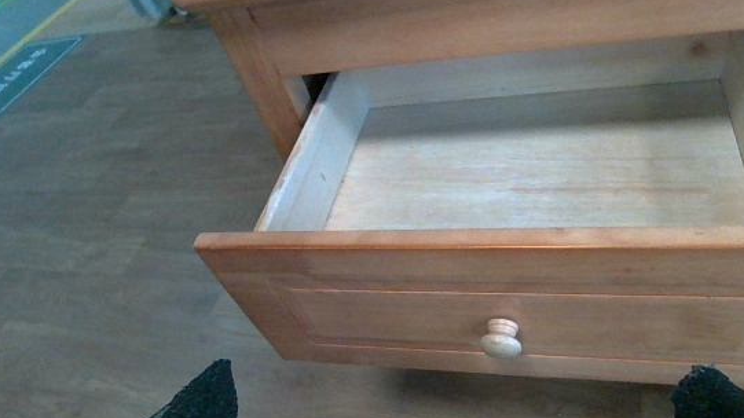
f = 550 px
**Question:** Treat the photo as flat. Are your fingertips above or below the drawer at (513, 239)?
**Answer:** below

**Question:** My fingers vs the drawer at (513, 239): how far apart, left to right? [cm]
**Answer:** right: 4.6 cm

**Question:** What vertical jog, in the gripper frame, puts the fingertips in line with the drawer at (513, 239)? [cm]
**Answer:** down: 5.9 cm

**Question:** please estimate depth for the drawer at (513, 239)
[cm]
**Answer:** about 27.1 cm

